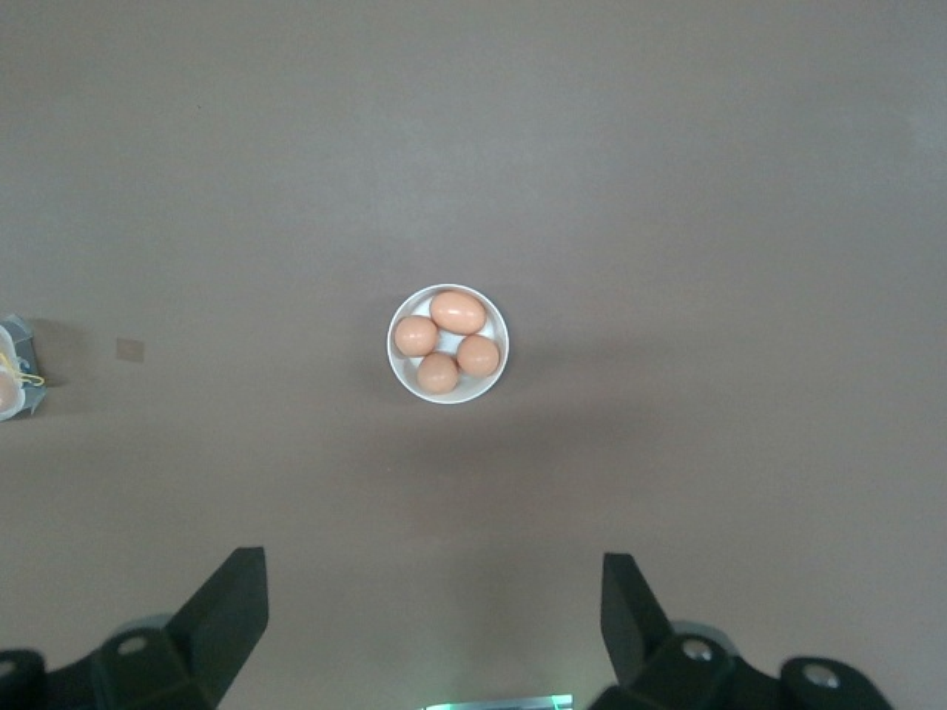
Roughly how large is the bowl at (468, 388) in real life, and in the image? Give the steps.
Physical size: about 11.9 cm
Edges: (388, 343), (508, 343)
Size in the image = 508 - 388 = 120 px
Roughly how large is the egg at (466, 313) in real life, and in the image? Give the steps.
Physical size: about 5.5 cm
Edges: (431, 305), (486, 319)
Size in the image = sqrt((486 - 431)^2 + (319 - 305)^2) = 57 px
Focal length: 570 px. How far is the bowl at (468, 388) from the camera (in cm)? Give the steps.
Depth = focal length * physical size / size in the image = 570 * 11.9 / 120 = 56.5 cm
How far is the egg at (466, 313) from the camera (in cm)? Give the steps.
Depth = focal length * physical size / size in the image = 570 * 5.5 / 57 = 55.0 cm
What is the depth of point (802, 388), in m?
0.625
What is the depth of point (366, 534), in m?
0.650
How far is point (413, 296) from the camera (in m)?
0.562
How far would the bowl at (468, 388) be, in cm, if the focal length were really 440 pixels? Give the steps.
Depth = focal length * physical size / size in the image = 440 * 11.9 / 120 = 43.6 cm
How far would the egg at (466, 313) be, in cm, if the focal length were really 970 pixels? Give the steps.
Depth = focal length * physical size / size in the image = 970 * 5.5 / 57 = 93.6 cm
